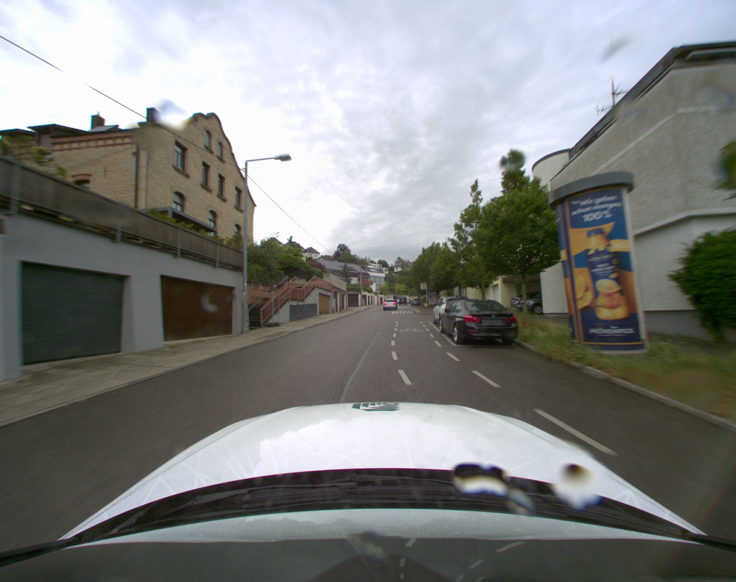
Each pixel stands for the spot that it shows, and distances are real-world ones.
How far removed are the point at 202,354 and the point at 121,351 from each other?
241 cm

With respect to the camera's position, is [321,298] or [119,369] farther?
[321,298]

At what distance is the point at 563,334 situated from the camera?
7819 mm

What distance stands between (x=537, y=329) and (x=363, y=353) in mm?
6487

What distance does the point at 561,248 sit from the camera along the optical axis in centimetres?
692

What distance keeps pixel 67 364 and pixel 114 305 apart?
80.4 inches

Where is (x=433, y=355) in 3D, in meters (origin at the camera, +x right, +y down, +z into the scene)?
(1.66, 1.63, 7.26)

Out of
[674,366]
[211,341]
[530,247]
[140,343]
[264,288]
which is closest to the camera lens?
[674,366]

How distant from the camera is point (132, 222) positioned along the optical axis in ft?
28.8

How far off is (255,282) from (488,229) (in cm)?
1614

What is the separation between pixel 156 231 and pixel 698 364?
1342cm

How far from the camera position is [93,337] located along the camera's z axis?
25.7 feet

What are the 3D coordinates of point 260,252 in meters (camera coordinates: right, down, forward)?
(-8.28, -2.93, 22.30)

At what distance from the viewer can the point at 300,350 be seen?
28.2ft

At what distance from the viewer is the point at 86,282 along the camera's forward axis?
774cm

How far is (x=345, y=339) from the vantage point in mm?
10581

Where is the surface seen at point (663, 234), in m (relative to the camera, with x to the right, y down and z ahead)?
(9.13, -1.71, 8.73)

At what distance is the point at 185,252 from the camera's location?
1089 cm

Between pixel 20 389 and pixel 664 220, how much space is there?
1588cm

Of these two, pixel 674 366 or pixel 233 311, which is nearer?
pixel 674 366

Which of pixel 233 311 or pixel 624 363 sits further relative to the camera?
pixel 233 311

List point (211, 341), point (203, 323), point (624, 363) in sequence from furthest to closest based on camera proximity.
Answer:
point (203, 323) > point (211, 341) > point (624, 363)

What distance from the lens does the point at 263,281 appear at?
22565 millimetres
